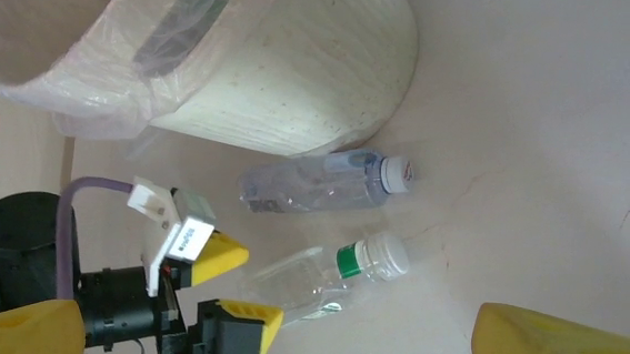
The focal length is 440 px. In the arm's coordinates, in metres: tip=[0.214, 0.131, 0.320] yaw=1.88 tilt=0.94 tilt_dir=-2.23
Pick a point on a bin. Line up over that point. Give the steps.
Bin: pixel (297, 57)
Where the gripper would land: (522, 296)
Error right in the picture: about -0.090 m
Error up in the picture: about 0.155 m
Picture right, in the arm's axes = (cos(yaw), sin(yaw)) = (cos(1.88), sin(1.88)) = (-0.304, 0.953)
Picture up, in the arm's axes = (-sin(yaw), cos(yaw)) = (-0.953, -0.304)
Move = error right * picture right + error up * picture up = -0.090 * (-0.304, 0.953) + 0.155 * (-0.953, -0.304) = (-0.120, -0.133) m
New position = tip + move = (0.214, 0.131) + (-0.120, -0.133) = (0.094, -0.002) m
Distance to move = sqrt((-0.120)^2 + (-0.133)^2) = 0.179 m
Already lined up (within 0.02 m)? 0.179 >= 0.02, so no
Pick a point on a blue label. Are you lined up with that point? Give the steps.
Blue label: pixel (320, 184)
Where the gripper would land: (522, 296)
Error right in the picture: about -0.149 m
Error up in the picture: about 0.098 m
Picture right, in the arm's axes = (cos(yaw), sin(yaw)) = (cos(1.88), sin(1.88)) = (-0.304, 0.953)
Picture up, in the arm's axes = (-sin(yaw), cos(yaw)) = (-0.953, -0.304)
Move = error right * picture right + error up * picture up = -0.149 * (-0.304, 0.953) + 0.098 * (-0.953, -0.304) = (-0.048, -0.172) m
New position = tip + move = (0.214, 0.131) + (-0.048, -0.172) = (0.166, -0.041) m
Distance to move = sqrt((-0.048)^2 + (-0.172)^2) = 0.179 m
Lined up (within 0.02 m)? 0.179 >= 0.02, so no
